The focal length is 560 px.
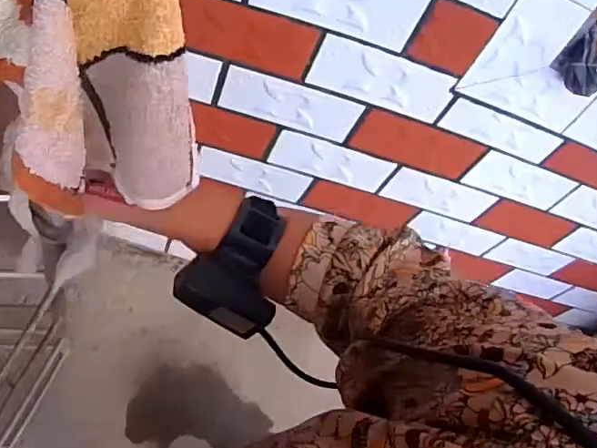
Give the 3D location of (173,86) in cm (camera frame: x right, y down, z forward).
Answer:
(-5.8, -6.5, 25.4)

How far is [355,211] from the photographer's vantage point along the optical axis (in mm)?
1069

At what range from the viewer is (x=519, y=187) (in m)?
0.934

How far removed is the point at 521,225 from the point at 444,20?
0.562 m

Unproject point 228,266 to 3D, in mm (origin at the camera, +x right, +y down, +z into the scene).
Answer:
(-47, 29, 384)

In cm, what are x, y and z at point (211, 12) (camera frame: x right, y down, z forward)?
(-10.1, -26.3, 66.1)

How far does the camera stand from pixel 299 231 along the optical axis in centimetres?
40.2

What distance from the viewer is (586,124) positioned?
75.4 cm

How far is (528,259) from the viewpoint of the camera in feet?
3.901

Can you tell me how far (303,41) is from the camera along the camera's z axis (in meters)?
0.681

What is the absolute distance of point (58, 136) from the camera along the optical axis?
0.217 meters

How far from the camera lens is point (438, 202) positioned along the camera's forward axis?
99.8 centimetres

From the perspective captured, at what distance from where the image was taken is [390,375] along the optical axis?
0.302 metres
